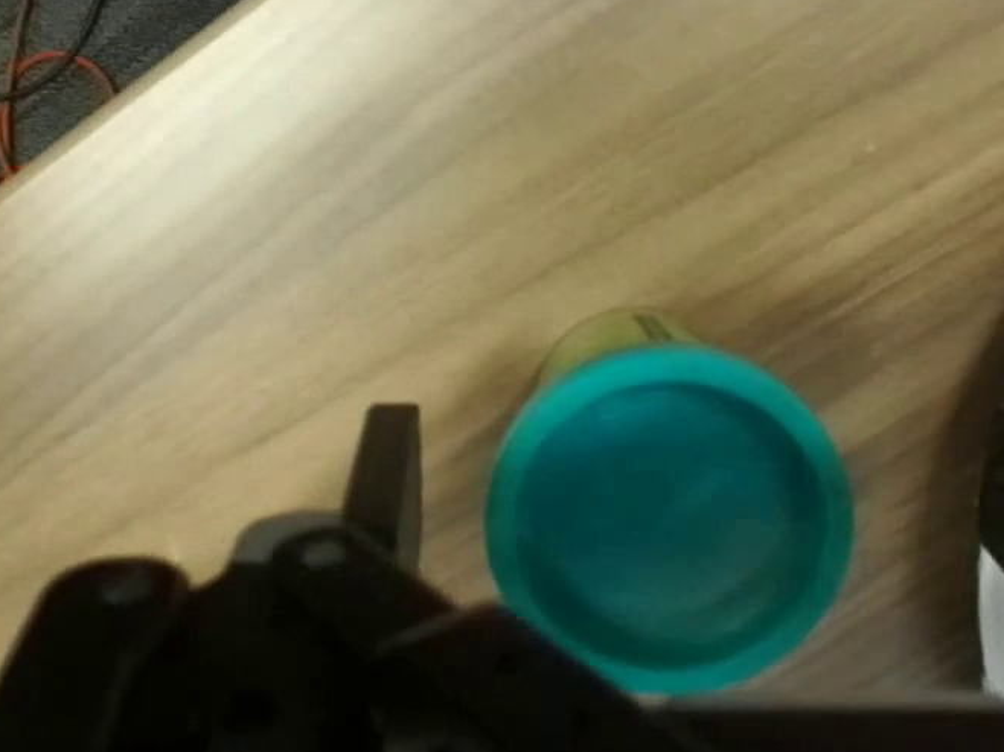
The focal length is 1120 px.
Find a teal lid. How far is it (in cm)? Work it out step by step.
Location: (669, 516)
Endpoints: (510, 423), (830, 608)
Apparent size = √((830 - 510)² + (608 - 423)²) = 370 px
Actual size ≈ 5.2 cm
Distance from the camera = focal length · actual size / apparent size = 1120 · 5.2 / 370 = 15.7 cm
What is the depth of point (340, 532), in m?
0.118
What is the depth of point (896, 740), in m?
0.092
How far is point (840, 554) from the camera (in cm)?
15.4
